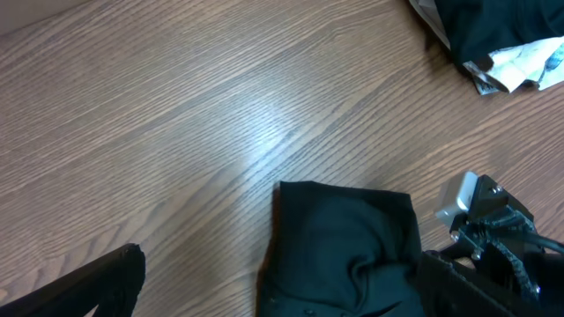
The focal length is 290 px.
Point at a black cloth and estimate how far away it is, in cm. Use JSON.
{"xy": [341, 268], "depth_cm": 28.7}
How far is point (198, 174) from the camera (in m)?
0.346
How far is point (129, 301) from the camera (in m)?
0.087
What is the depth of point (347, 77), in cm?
38.3
